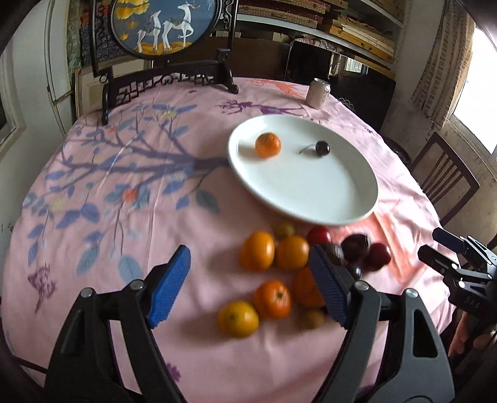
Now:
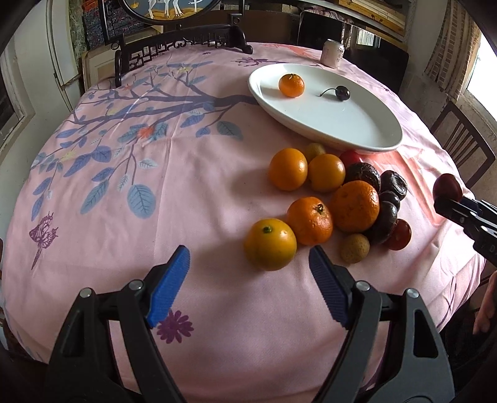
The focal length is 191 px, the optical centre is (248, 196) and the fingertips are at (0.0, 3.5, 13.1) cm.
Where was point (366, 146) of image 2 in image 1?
[335, 221]
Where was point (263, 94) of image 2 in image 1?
[240, 158]
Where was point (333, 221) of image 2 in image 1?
[293, 300]
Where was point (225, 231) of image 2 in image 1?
[202, 306]
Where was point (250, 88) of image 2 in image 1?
[228, 153]
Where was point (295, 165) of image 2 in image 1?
[263, 249]
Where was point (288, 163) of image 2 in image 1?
[256, 249]
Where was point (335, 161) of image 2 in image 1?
[300, 244]
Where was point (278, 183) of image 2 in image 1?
[247, 266]
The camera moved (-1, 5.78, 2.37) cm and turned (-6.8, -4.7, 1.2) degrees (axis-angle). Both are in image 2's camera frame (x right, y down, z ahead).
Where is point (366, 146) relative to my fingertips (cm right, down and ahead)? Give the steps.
Match in image 1: (335, 221)
Lens distortion: too large to triangulate
Depth by eye ≈ 16.9 cm
Right of the camera ≈ 12.4 cm
Down from the camera ≈ -5.3 cm
Offset = (right, down, depth) − fingertips = (12.4, -5.3, 16.9) − (0.0, 3.5, 13.1) = (12.4, -8.8, 3.8) cm
If I closed now, would that point be between the fingertips? no
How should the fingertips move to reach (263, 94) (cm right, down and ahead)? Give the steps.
Match in image 1: (240, 158)
Lens distortion: too large to triangulate
Depth by eye ≈ 25.3 cm
Right of the camera ≈ 2.2 cm
Down from the camera ≈ -15.1 cm
Offset = (right, down, depth) − fingertips = (2.2, -15.1, 25.3) − (0.0, 3.5, 13.1) = (2.2, -18.6, 12.2) cm
If I closed now, would that point be between the fingertips? no
